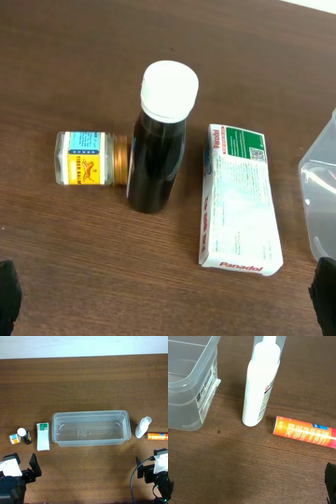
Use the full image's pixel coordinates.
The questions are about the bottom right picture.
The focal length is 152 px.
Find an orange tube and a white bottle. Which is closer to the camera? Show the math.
Orange tube: at (325, 437), depth ≈ 19.8 cm
White bottle: at (261, 382), depth ≈ 15.9 cm
Depths: 15.9 < 19.8
Closer: white bottle
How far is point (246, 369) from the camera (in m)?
0.31
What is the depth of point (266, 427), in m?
0.23
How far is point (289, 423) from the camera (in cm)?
20.6
